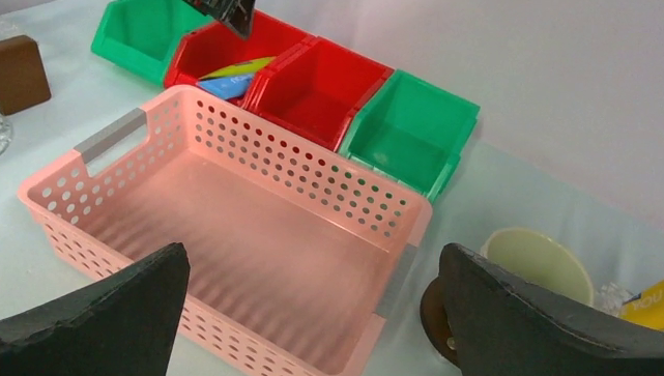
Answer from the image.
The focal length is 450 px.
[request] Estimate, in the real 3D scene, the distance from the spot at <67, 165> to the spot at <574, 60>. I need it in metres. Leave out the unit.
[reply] 0.589
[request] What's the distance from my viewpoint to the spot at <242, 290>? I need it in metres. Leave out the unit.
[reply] 0.400
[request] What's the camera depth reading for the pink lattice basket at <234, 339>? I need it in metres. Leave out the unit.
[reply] 0.311
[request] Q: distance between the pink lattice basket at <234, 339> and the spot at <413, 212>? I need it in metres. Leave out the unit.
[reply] 0.205
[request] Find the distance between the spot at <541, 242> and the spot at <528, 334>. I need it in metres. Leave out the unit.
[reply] 0.314
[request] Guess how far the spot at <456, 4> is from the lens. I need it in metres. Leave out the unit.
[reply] 0.618
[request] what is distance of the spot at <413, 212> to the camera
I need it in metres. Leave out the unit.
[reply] 0.427
